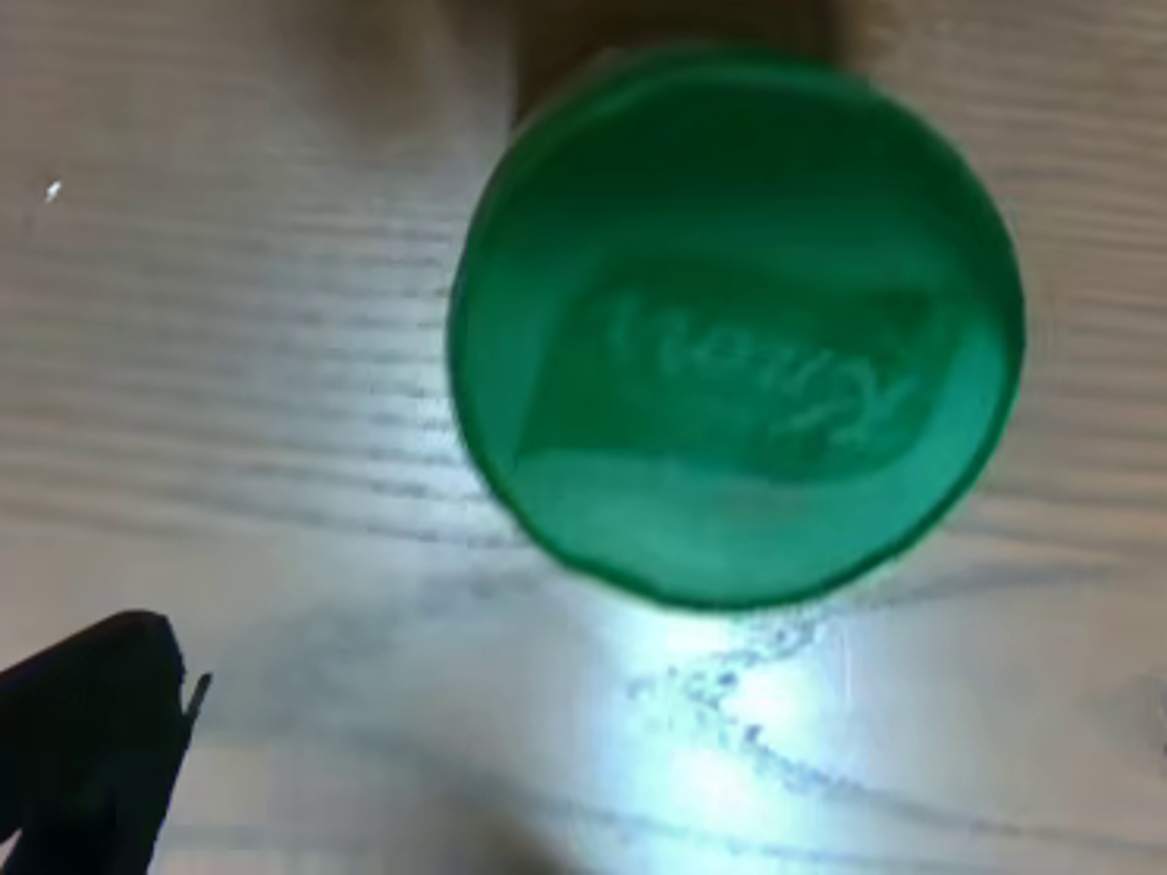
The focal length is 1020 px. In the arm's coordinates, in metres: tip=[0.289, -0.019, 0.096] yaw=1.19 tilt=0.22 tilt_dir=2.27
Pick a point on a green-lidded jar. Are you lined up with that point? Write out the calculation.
Green-lidded jar: at (735, 337)
Spot straight below the gripper: (645, 548)
Gap right in the picture ≈ 0.011 m
Gap up in the picture ≈ 0.025 m
Picture right, in the arm's axes = (cos(yaw), sin(yaw)) = (cos(1.19), sin(1.19)) = (0.372, 0.928)
Picture up, in the arm's axes = (-sin(yaw), cos(yaw)) = (-0.928, 0.372)
Move = gap right × picture right + gap up × picture up = 0.011 × (0.372, 0.928) + 0.025 × (-0.928, 0.372) = (-0.019, 0.020) m
Goal = tip + move = (0.289, -0.019) + (-0.019, 0.020) = (0.270, 0.001) m
Distance to move = √((-0.019)² + 0.020²) = 0.028 m
Lined up (within 0.02 m)? 0.028 ≥ 0.02, so no
